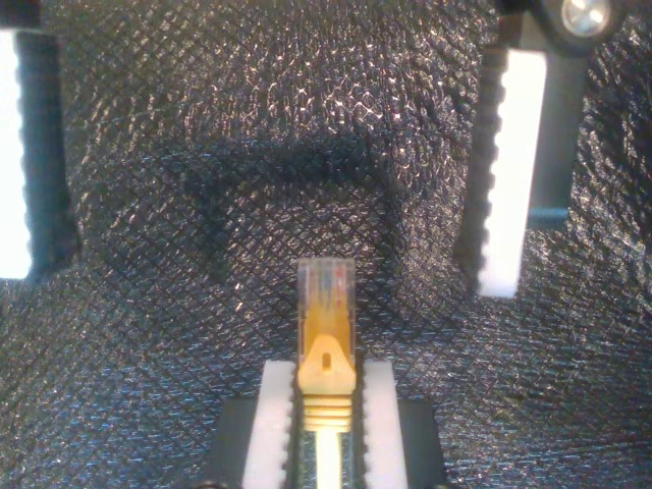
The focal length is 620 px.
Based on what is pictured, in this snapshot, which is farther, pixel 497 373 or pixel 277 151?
pixel 277 151

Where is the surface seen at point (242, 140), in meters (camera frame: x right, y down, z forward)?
(-0.061, -0.069, 0.421)

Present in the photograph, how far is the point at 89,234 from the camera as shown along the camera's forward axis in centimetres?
41.2

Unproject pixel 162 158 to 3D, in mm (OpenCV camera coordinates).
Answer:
(-116, -56, 421)

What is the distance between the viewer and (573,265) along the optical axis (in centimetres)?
39.2

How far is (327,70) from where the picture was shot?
42.7cm

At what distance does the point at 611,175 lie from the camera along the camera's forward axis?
0.40m

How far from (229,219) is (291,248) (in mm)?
46

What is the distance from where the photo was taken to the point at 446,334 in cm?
38.7

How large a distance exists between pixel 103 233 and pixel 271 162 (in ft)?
0.39

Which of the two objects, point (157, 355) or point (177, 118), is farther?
point (177, 118)

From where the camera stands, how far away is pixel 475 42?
0.42 m

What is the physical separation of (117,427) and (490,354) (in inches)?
9.18

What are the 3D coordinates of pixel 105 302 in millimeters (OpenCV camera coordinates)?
(-147, 39, 402)

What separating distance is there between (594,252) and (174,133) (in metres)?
0.28

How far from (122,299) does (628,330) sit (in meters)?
0.32

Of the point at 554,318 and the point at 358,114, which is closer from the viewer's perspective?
the point at 554,318

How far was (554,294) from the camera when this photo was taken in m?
0.39

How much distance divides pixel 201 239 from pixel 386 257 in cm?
12.2

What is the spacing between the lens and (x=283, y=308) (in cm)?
39.5

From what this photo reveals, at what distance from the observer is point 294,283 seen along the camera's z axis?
0.40 m
